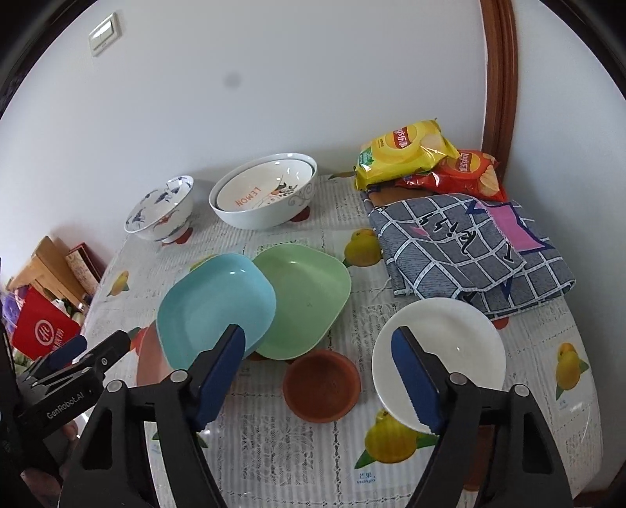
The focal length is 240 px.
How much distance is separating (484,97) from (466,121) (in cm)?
8.6

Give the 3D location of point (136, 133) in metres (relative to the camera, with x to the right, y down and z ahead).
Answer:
(-0.414, -0.306, 0.369)

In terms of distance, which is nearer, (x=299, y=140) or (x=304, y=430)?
(x=304, y=430)

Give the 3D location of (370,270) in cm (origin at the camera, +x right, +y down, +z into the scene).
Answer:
(6.9, 0.5, 31.0)

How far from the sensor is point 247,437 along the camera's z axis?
0.649 ft

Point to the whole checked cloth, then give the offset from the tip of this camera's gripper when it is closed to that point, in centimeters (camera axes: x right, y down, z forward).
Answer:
(465, 250), offset (18.5, -5.8, 13.5)

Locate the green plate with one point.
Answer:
(305,301)

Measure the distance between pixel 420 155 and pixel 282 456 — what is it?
43.3cm

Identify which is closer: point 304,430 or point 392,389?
point 392,389

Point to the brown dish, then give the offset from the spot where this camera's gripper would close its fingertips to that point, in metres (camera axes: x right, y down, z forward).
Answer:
(321, 385), offset (0.002, 0.078, 0.084)

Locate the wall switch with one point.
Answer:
(102,34)

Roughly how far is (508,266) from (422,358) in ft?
0.826

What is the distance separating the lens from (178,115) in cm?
36.8

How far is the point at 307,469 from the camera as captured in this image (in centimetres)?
16.9

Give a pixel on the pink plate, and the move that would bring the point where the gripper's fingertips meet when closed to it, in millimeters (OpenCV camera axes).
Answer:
(146,358), offset (-233, 87, 120)

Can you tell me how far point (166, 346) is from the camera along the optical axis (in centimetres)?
21.6

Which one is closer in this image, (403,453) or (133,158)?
(403,453)

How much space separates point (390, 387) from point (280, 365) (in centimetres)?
12.7

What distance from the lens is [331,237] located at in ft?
1.144

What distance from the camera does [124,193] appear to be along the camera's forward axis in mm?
470

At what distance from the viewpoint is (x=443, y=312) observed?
0.660 ft

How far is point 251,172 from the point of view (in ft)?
1.474

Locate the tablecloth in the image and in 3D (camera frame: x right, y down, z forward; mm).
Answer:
[273,449], at (-44, 181, 186)
